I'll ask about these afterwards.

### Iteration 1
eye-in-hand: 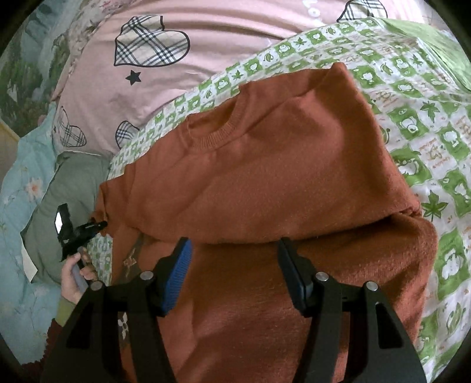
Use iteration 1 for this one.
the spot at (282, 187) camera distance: 6.9 in
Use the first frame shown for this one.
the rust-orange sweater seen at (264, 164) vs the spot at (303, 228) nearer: The spot at (303, 228)

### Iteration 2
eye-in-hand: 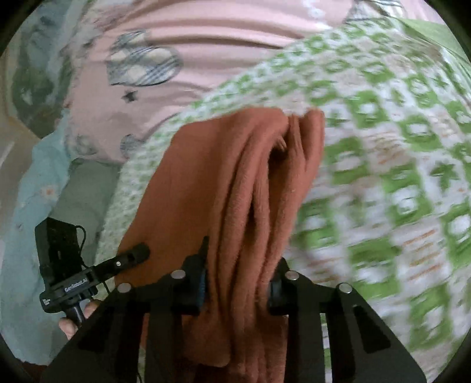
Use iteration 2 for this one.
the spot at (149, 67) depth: 12.3 in
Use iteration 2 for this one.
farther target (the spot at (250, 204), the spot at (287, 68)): The spot at (287, 68)
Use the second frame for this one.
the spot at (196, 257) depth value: 3.6 in
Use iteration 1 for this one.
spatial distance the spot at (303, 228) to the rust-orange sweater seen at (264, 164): 3.6 in
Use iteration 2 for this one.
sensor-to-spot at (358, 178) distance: 4.8 in
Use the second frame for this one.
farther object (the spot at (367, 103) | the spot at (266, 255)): The spot at (367, 103)
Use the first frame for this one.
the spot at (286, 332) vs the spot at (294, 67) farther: The spot at (294, 67)
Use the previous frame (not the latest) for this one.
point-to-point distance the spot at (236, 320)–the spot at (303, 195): 5.1 in
